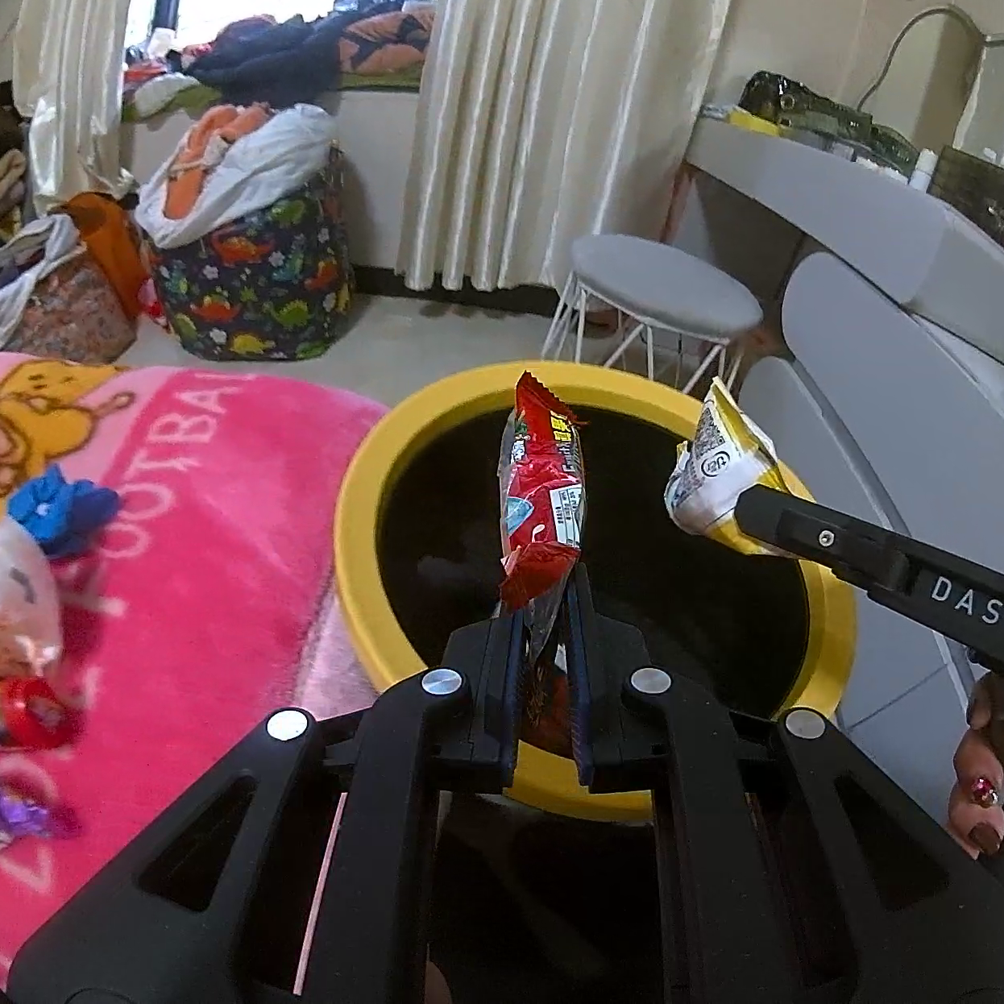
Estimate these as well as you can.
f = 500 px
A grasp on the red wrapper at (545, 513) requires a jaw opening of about 2.4 cm.
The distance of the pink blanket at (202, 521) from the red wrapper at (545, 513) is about 19.3 cm.
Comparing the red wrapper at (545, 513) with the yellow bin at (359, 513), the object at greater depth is the yellow bin.
